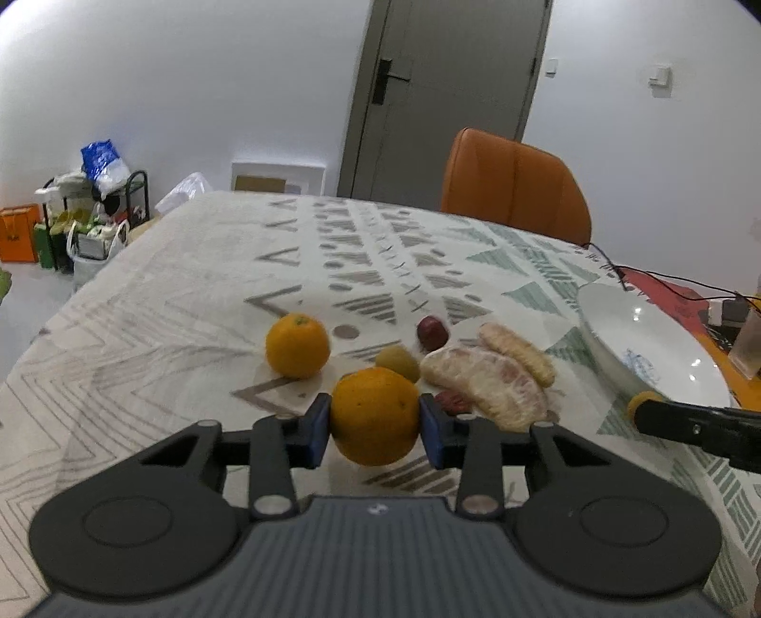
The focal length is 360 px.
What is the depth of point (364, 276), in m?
0.310
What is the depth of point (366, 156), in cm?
154.9
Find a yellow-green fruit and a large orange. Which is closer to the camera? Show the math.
Yellow-green fruit: pixel (395, 357), depth ≈ 20.4 cm
Large orange: pixel (374, 408), depth ≈ 12.3 cm
Comparison: 12.3 < 20.4
Closer: large orange
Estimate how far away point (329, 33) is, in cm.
118.1
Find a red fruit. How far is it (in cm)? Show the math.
Location: (432, 331)
Edges: (418, 340), (444, 325)
Size in pixels = √((444 − 418)² + (340 − 325)²) = 30 px
Real size ≈ 2.1 cm
Depth = focal length × real size ÷ size in pixels = 360 × 2.1 ÷ 30 = 25.2 cm
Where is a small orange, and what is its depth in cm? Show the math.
Location: (297, 344)
Edges: (297, 313), (297, 378)
Size in pixels = 378 − 313 = 65 px
Real size ≈ 3.7 cm
Depth = focal length × real size ÷ size in pixels = 360 × 3.7 ÷ 65 = 20.5 cm
